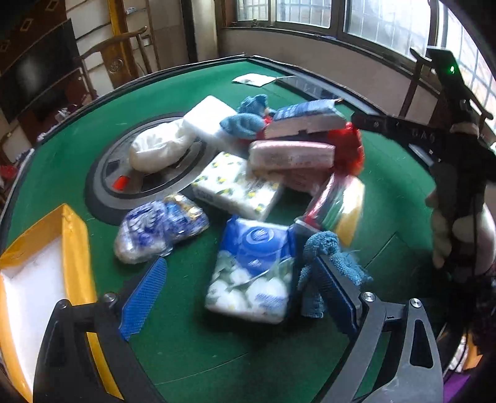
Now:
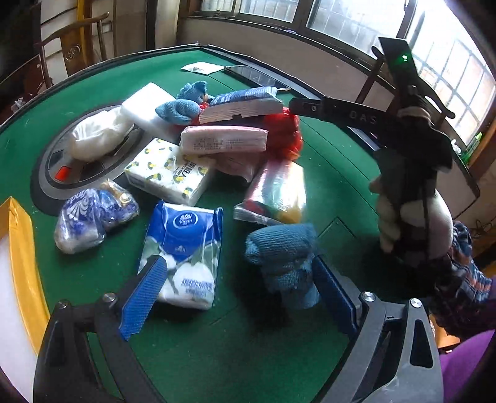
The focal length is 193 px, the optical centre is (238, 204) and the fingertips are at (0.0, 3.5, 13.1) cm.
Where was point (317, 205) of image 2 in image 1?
[377, 220]
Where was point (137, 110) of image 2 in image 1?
[200, 124]
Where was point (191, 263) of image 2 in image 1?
[266, 278]
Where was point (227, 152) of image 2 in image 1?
[296, 168]
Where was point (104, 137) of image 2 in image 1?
[167, 150]
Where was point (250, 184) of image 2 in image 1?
[313, 199]
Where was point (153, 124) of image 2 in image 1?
[218, 137]
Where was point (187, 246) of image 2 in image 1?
[262, 261]
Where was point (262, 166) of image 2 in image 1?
[325, 182]
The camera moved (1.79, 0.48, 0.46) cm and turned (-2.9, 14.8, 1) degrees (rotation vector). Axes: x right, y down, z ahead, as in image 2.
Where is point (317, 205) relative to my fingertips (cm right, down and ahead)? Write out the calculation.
Same point in image 1: (377, 220)
Lens distortion: too large to triangulate
Depth ≈ 19.1 cm
Right of the camera ≈ 8.3 cm
Down from the camera ≈ 0.0 cm
Offset = (right, down, depth) - fingertips = (8.3, 0.0, 19.1) - (0.0, 3.5, 13.1) = (8.3, -3.5, 6.0) cm
If I closed now, would that point be between the fingertips? no
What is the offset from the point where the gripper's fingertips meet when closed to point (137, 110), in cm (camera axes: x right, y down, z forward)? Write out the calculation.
Same point in image 1: (200, 124)
Lens distortion: too large to triangulate
Depth ≈ 16.8 cm
Right of the camera ≈ -10.9 cm
Down from the camera ≈ -10.1 cm
Offset = (right, down, depth) - fingertips = (-10.9, -10.1, 16.8) - (0.0, 3.5, 13.1) = (-10.9, -13.6, 3.7) cm
If I closed now, would that point be between the fingertips? no
